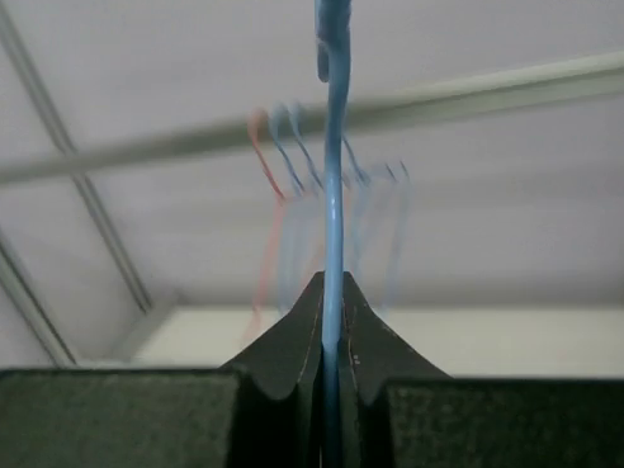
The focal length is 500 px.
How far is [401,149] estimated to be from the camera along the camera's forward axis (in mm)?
862

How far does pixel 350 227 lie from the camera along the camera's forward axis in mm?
985

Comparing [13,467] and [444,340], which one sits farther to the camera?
[444,340]

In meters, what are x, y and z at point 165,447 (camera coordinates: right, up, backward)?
(-0.009, -0.013, -0.032)

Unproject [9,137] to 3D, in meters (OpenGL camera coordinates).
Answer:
(-0.599, 0.191, -0.997)

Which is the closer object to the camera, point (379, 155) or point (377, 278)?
point (379, 155)

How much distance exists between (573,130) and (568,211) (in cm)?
14.4

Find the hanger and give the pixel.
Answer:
(334, 230)

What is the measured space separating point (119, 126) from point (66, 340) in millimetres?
433

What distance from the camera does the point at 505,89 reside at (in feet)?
1.390

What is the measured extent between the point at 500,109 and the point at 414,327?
0.590m

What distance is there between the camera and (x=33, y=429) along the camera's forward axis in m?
0.033

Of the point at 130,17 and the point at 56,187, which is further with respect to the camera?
the point at 56,187

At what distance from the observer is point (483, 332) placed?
88.7 cm

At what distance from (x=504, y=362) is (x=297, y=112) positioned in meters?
0.564

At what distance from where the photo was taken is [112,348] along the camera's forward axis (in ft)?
4.017

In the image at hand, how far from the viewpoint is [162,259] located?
122.2 cm

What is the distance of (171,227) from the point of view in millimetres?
1155
